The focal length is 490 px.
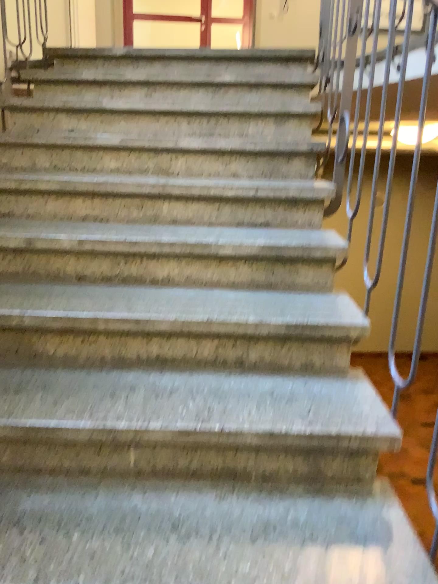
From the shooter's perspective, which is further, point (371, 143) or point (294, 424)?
point (371, 143)

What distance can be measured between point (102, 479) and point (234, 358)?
18.9 inches

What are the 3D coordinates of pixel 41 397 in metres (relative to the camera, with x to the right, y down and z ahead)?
(-0.47, 0.30, 1.28)

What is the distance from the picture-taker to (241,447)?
46.1 inches

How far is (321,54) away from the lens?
2158 mm

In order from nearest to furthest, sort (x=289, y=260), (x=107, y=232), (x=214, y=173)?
(x=289, y=260), (x=107, y=232), (x=214, y=173)

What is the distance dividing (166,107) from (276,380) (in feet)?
5.63

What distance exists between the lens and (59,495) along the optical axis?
1176 millimetres

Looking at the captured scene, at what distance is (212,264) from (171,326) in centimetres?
31

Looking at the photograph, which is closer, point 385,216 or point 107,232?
point 385,216

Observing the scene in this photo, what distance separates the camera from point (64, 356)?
4.70 feet

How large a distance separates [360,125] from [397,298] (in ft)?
2.06

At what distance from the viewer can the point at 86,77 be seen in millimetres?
2742

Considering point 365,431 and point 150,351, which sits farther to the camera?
point 150,351

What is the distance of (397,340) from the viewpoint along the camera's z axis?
119 centimetres

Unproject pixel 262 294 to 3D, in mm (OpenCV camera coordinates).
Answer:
(148, 29, 1620)

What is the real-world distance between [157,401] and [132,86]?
6.58 feet

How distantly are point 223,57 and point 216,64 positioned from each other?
0.07 meters

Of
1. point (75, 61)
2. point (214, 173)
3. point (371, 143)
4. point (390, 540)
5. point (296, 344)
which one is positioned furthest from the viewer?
point (75, 61)

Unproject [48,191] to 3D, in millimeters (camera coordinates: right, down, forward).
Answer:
(-740, -408, 2109)

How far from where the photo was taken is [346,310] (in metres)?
1.55

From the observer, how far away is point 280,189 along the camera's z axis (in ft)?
6.64

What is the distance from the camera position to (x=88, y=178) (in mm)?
2164
